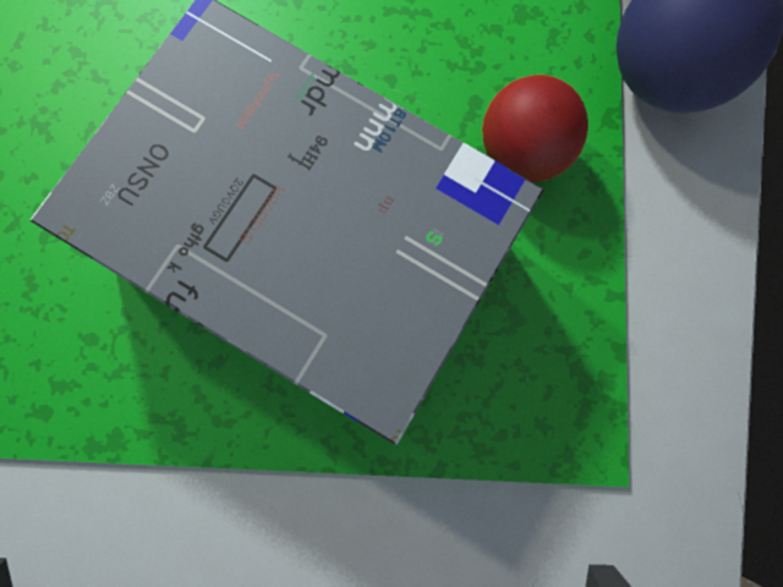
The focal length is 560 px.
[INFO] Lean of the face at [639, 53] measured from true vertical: 11 deg
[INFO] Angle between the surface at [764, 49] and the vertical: 40 deg
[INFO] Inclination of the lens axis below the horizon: 80 deg
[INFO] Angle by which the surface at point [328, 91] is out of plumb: 90 deg
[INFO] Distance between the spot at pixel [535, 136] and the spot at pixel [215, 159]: 0.11 m
